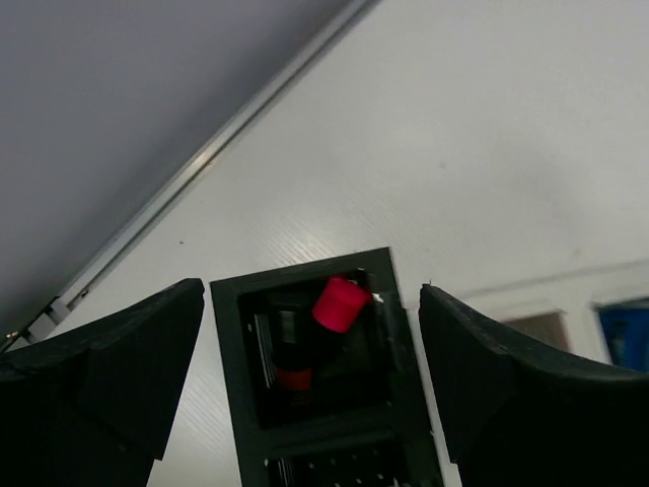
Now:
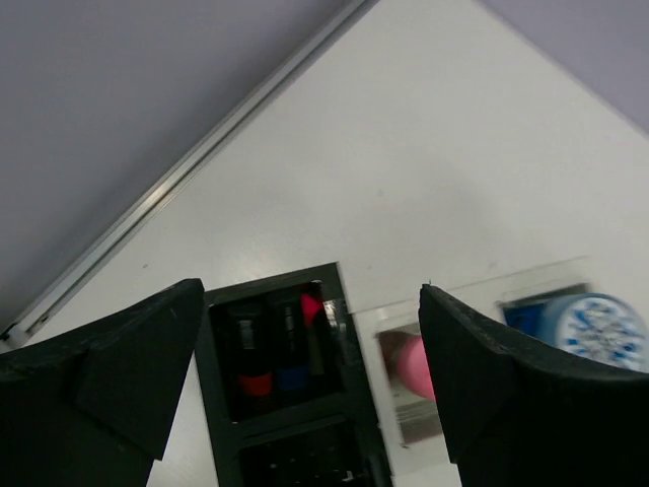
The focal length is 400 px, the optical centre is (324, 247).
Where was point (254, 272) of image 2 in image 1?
[297, 253]
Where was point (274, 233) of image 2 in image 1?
[320, 210]
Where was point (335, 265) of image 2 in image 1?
[387, 250]
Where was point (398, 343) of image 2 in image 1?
hidden
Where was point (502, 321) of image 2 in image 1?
[599, 328]
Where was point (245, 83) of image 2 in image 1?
[293, 42]
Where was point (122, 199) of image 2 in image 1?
[161, 171]
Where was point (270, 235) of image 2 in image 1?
[316, 213]
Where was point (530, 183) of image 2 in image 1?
[632, 155]
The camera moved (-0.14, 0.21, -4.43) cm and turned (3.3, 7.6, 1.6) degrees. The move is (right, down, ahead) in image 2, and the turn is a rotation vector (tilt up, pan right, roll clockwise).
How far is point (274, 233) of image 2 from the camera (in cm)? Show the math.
Same point in image 1: (320, 210)
Lens distortion: small
Without the rotation = (320, 210) rotated by (-3.3, -7.6, -1.6) degrees = (266, 234)
Parallax in x = 266 − 274 = -8 px, too small to triangulate
Depth ≈ 40.6 cm
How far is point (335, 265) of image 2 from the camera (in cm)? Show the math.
Same point in image 1: (387, 250)
Lens distortion: small
Without the rotation = (387, 250) rotated by (-3.3, -7.6, -1.6) degrees = (334, 272)
Parallax in y = 272 − 265 = 7 px, too small to triangulate
Depth ≈ 27.4 cm
